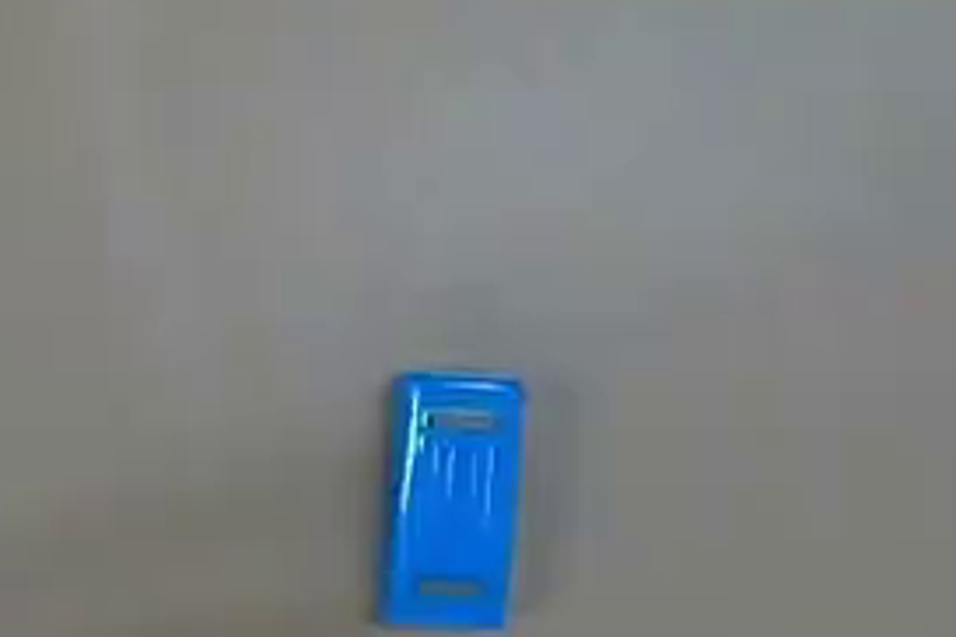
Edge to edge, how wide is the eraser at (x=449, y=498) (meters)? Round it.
Just about 0.06m.
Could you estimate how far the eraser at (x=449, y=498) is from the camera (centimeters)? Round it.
I'd estimate 57cm.
